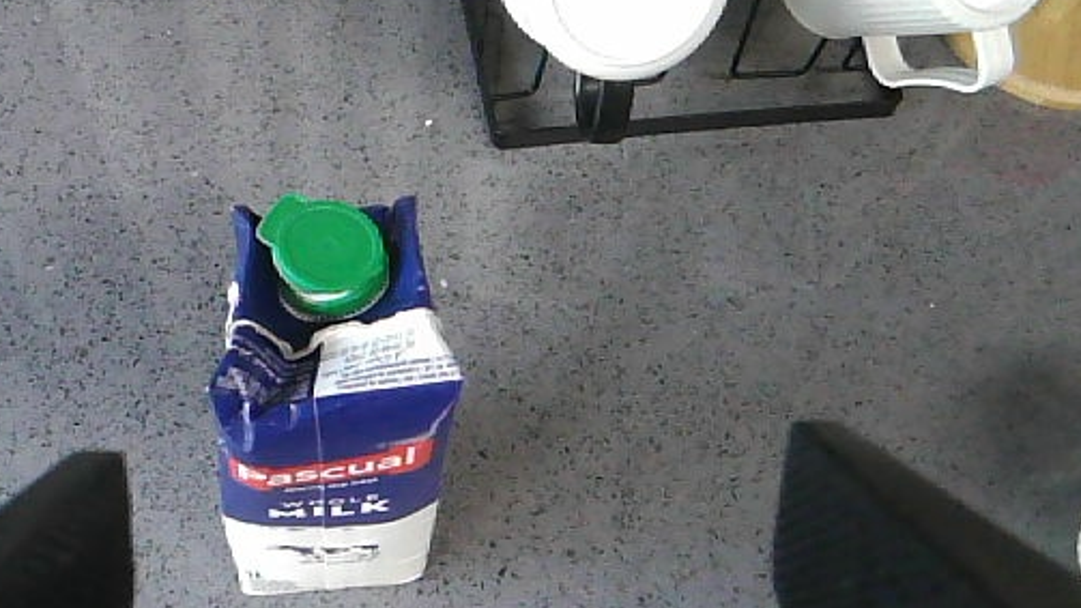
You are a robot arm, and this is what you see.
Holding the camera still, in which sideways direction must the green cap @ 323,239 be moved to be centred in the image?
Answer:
Right.
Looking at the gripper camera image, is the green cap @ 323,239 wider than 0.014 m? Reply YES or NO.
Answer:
YES.
